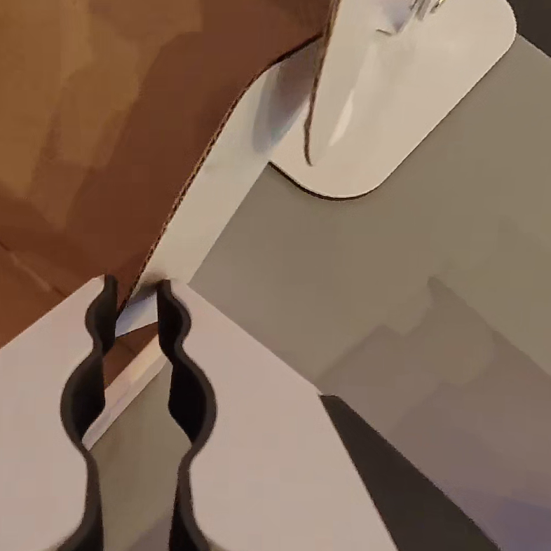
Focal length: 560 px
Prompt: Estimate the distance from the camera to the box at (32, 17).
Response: 15.5 centimeters

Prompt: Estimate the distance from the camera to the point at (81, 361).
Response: 9.5 centimeters

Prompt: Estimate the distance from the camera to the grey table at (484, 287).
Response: 29.1 centimeters

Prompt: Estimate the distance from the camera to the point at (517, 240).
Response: 30.6 centimeters

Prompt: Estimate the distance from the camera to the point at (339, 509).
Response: 7.6 centimeters

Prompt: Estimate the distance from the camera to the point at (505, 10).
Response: 35.9 centimeters

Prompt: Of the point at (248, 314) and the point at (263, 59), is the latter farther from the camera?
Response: no

